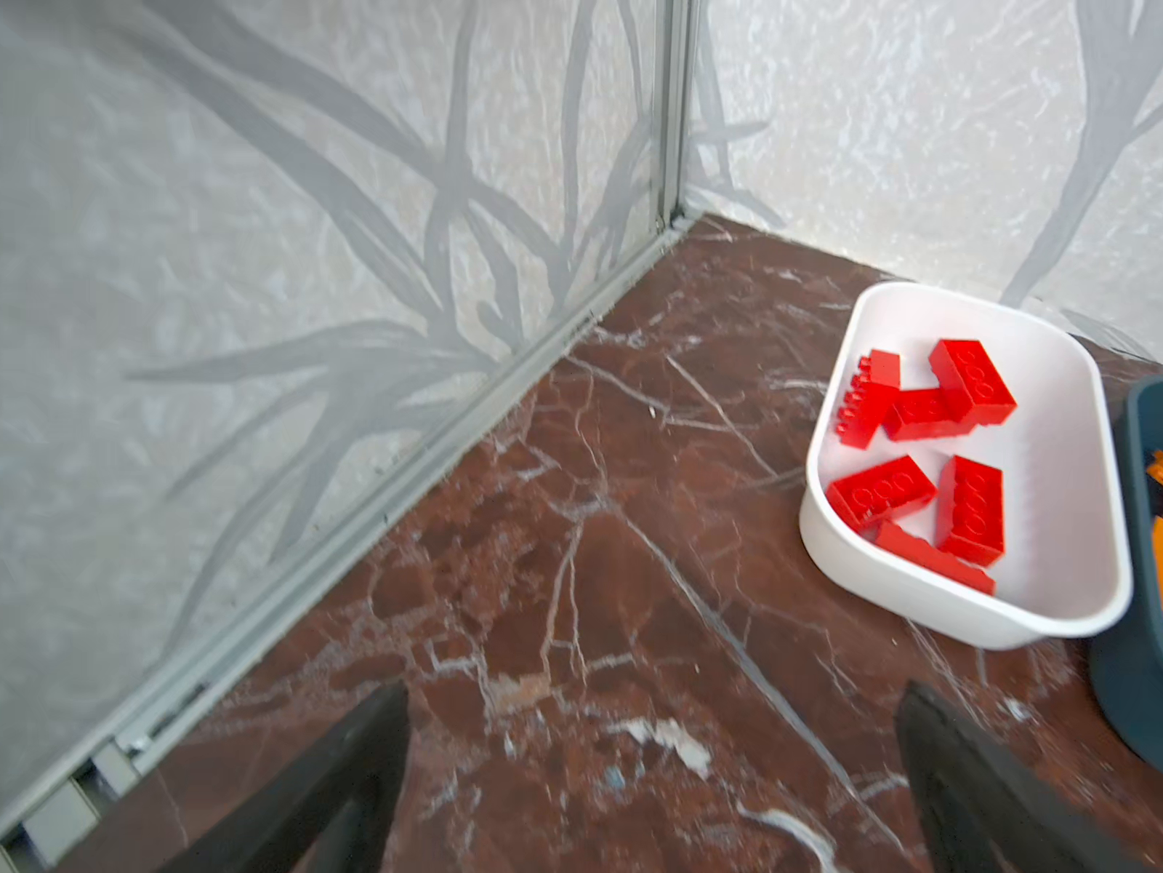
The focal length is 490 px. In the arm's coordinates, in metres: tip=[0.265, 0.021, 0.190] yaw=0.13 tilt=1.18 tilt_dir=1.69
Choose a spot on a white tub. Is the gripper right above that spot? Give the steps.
White tub: pixel (1063, 577)
Where the gripper would land: (635, 821)
Gap right in the picture ≈ 0.245 m
Gap up in the picture ≈ 0.100 m
Picture right, in the arm's axes = (cos(yaw), sin(yaw)) = (cos(0.13), sin(0.13)) = (0.992, 0.130)
Picture up, in the arm's axes = (-sin(yaw), cos(yaw)) = (-0.130, 0.992)
Move = gap right × picture right + gap up × picture up = 0.245 × (0.992, 0.130) + 0.100 × (-0.130, 0.992) = (0.230, 0.131) m
Goal = tip + move = (0.265, 0.021) + (0.230, 0.131) = (0.495, 0.152) m
Distance to move = √(0.230² + 0.131²) = 0.265 m
Lined up (within 0.02 m)? 0.265 ≥ 0.02, so no
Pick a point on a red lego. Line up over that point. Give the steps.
Red lego: pixel (971, 483)
Where the gripper would land: (635, 821)
Gap right in the picture ≈ 0.223 m
Gap up in the picture ≈ 0.165 m
Picture right, in the arm's axes = (cos(yaw), sin(yaw)) = (cos(0.13), sin(0.13)) = (0.992, 0.130)
Picture up, in the arm's axes = (-sin(yaw), cos(yaw)) = (-0.130, 0.992)
Move = gap right × picture right + gap up × picture up = 0.223 × (0.992, 0.130) + 0.165 × (-0.130, 0.992) = (0.200, 0.193) m
Goal = tip + move = (0.265, 0.021) + (0.200, 0.193) = (0.465, 0.214) m
Distance to move = √(0.200² + 0.193²) = 0.278 m
Lined up to begin with (within 0.02 m)? 0.278 ≥ 0.02, so no
